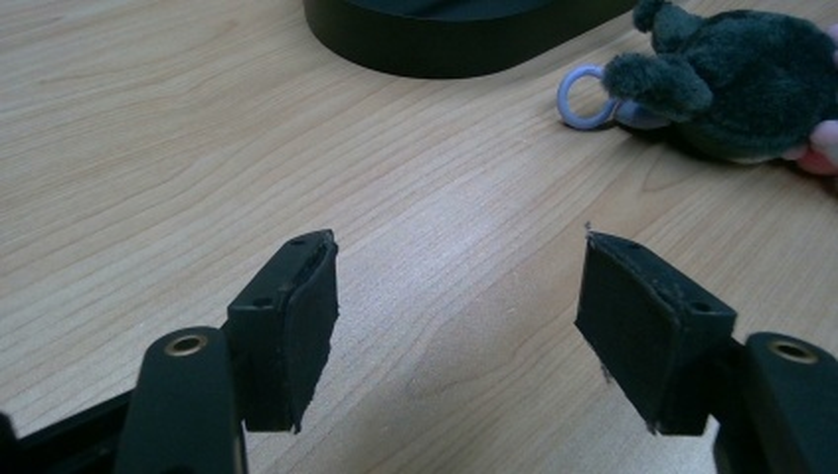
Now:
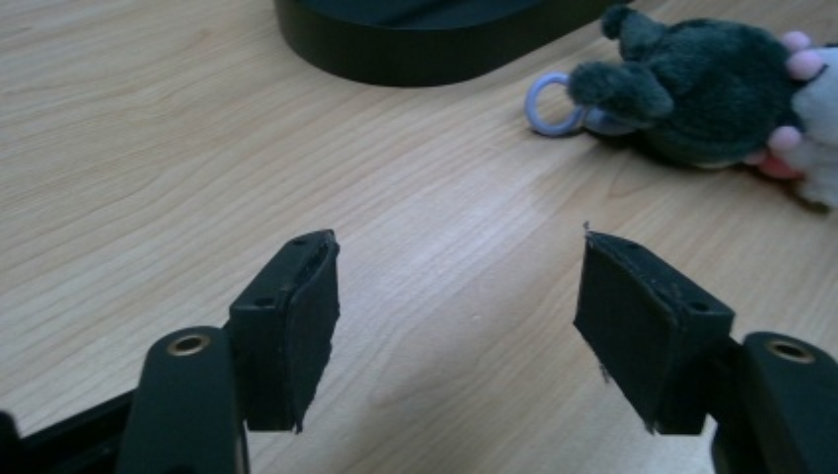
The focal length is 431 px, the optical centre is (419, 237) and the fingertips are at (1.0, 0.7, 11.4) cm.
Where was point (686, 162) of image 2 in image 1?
[722, 157]
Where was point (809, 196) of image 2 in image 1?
out of view
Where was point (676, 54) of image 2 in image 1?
[717, 46]
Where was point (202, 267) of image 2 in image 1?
[236, 255]
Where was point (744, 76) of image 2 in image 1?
[788, 68]
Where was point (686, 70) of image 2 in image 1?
[727, 62]
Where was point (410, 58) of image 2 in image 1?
[440, 49]
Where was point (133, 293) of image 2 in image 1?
[168, 280]
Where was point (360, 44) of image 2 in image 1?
[390, 35]
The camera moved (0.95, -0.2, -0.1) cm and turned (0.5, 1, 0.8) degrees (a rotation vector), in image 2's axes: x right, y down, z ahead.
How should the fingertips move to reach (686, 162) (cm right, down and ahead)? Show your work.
In image 1: (722, 157)
Lens distortion: small
Without the rotation = (722, 157) rotated by (-0.5, -1, -0.8) degrees = (709, 158)
Disparity in x = 709 − 686 = 23 px
Pixels from centre = 709 − 419 = 290 px
Depth = (focal length × move right − pixels from centre × move ahead) / disparity = (431 × 0.95 − 290 × (-0.1)) / 23 = (409.45 − (-29)) / 23 = 438.45 / 23 = 19.1 cm
Right of the camera ≈ 12.0 cm
Down from the camera ≈ -3.4 cm
Offset = (right, down, depth) − fingertips = (12.0, -3.4, 19.1) − (1.0, 0.7, 11.4) = (11.0, -4.1, 7.7) cm
Would closing now pinch that exact spot? no
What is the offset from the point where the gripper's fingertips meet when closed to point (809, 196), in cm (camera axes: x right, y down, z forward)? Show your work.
In image 1: out of view, so can't triangulate
Depth ≈ 17.7 cm
Right of the camera ≈ 16.2 cm
Down from the camera ≈ -1.7 cm
Offset = (right, down, depth) − fingertips = (16.2, -1.7, 17.7) − (1.0, 0.7, 11.4) = (15.2, -2.4, 6.3) cm
Would closing now pinch that exact spot? no
